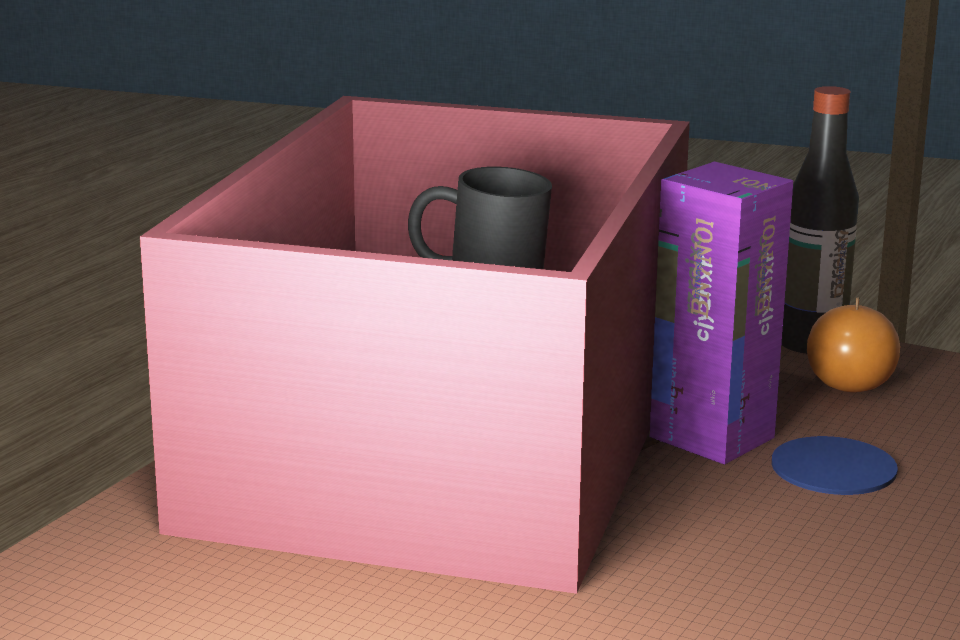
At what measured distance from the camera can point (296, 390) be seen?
1.18 m

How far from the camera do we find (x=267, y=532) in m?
1.22

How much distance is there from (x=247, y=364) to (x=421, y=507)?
0.492 feet

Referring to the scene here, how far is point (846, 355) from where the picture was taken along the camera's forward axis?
145.2cm

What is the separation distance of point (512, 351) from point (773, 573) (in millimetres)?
246

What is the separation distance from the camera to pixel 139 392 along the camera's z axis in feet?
10.93

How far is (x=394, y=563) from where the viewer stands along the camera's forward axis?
1.20 metres

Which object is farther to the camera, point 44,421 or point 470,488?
point 44,421

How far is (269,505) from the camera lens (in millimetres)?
1213

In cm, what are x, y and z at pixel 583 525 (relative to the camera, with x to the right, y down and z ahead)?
(6.8, 13.6, 117.0)

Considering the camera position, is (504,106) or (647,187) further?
(504,106)

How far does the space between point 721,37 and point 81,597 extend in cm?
399.4

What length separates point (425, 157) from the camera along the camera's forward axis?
1.51 metres

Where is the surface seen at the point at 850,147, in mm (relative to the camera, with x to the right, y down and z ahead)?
(1030, -480, 4930)

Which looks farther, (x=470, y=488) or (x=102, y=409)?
(x=102, y=409)

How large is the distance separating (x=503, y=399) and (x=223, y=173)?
364.2 cm

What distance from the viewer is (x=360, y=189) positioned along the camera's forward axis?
154.0 cm

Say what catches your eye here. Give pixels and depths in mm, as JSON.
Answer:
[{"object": "box", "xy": [719, 309], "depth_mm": 1319}, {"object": "coaster", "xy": [834, 465], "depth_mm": 1348}]
